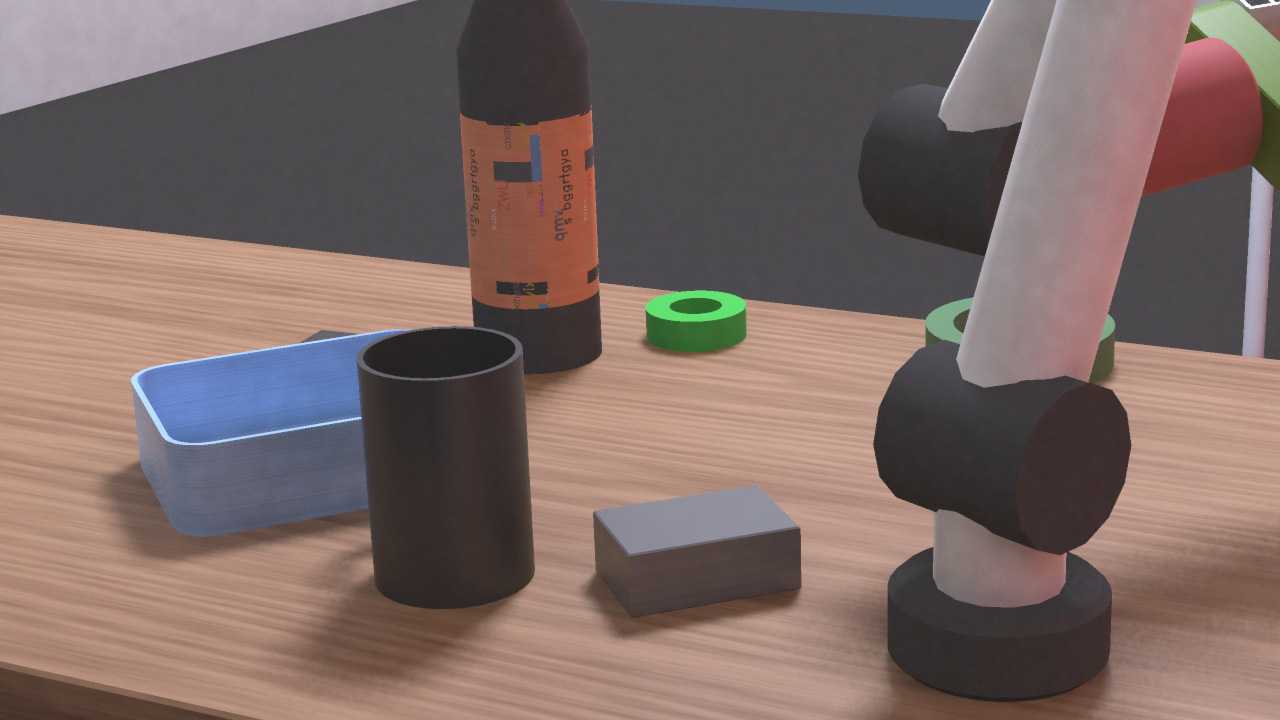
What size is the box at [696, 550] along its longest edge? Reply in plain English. My estimate is 9.6cm.
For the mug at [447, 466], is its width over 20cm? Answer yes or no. No.
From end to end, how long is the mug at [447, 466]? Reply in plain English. 13.2cm or so.
